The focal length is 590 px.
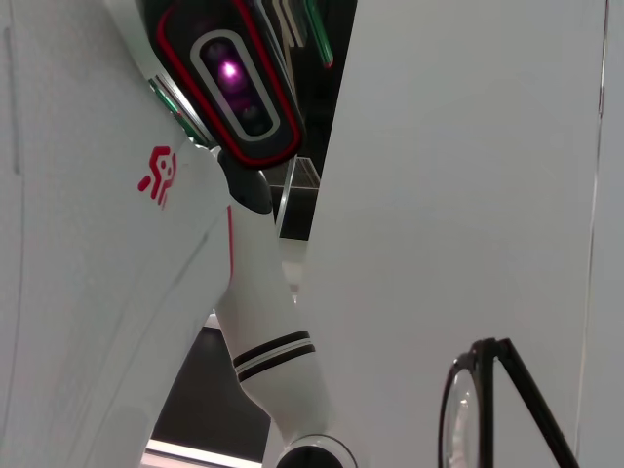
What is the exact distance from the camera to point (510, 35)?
0.84 m

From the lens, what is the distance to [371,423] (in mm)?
704

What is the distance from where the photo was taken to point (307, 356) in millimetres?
481

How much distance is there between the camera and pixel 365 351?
0.73 meters

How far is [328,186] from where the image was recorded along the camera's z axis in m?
0.82

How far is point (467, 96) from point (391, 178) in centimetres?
15.8

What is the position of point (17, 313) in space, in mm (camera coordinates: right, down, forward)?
(-112, 29, 222)

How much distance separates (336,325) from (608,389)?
0.32 metres

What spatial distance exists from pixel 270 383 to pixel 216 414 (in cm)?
337.0

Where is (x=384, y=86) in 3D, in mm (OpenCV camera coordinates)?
(95, -216, 855)

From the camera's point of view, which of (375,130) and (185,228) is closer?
(185,228)

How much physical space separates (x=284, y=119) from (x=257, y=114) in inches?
0.65

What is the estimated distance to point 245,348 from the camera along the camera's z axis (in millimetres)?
468

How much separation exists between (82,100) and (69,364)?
0.11 meters

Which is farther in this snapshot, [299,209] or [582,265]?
[299,209]

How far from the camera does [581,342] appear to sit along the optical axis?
2.269 ft

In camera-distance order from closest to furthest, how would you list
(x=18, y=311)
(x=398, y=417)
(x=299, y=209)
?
(x=18, y=311) → (x=398, y=417) → (x=299, y=209)

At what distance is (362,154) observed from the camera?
2.712 ft

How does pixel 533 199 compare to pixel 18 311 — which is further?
pixel 533 199

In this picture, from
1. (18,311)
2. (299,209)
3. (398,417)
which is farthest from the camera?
(299,209)

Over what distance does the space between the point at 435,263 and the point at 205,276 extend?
0.43 meters

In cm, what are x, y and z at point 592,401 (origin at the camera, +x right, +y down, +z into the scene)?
(30.7, 18.6, 67.0)

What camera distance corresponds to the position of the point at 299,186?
146.14 inches
